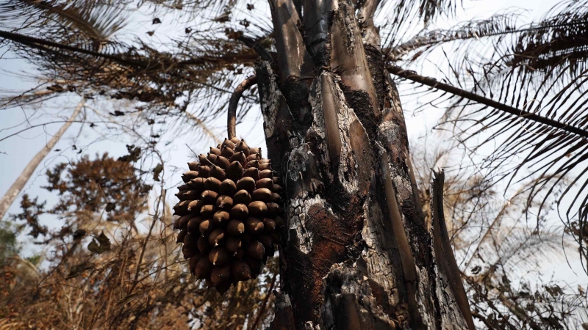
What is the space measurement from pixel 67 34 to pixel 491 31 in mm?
2783

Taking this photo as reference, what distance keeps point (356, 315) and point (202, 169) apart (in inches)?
23.1

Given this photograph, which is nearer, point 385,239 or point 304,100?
point 385,239

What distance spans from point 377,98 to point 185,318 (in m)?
3.71

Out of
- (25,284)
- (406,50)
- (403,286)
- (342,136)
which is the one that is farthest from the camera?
(25,284)

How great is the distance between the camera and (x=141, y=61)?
287 cm

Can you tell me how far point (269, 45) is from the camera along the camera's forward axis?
274cm

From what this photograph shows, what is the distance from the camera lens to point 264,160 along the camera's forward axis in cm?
116

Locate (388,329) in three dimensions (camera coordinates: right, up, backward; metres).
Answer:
(0.18, -0.32, -0.78)

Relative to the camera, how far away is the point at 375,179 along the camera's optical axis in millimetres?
989

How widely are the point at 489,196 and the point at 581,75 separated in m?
2.17

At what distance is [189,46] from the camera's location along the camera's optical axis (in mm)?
2826

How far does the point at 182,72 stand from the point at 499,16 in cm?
218

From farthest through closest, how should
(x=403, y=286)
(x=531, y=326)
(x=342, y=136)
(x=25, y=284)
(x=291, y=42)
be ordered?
(x=25, y=284)
(x=531, y=326)
(x=291, y=42)
(x=342, y=136)
(x=403, y=286)

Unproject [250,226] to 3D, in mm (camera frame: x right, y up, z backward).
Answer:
(-110, -155, -1009)

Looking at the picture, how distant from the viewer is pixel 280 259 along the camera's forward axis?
1.04m

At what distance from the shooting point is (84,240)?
3379 mm

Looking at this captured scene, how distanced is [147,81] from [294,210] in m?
2.35

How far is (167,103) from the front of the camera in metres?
3.09

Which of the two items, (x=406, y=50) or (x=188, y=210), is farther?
(x=406, y=50)

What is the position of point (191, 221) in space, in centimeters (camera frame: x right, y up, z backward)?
(-27, -15, -105)

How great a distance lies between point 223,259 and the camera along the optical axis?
99 centimetres

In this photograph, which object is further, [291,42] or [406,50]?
[406,50]
